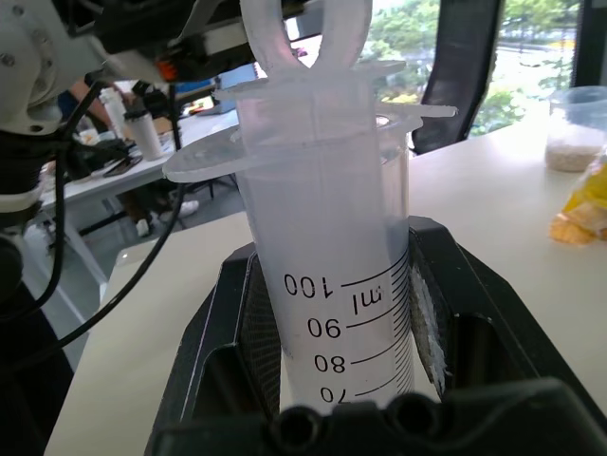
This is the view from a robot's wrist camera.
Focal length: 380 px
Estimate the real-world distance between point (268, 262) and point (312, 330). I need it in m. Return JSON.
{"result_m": 0.017}
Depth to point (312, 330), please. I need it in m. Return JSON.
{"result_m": 0.077}
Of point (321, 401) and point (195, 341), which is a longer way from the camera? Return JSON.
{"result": "point (321, 401)"}
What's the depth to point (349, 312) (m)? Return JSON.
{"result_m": 0.074}
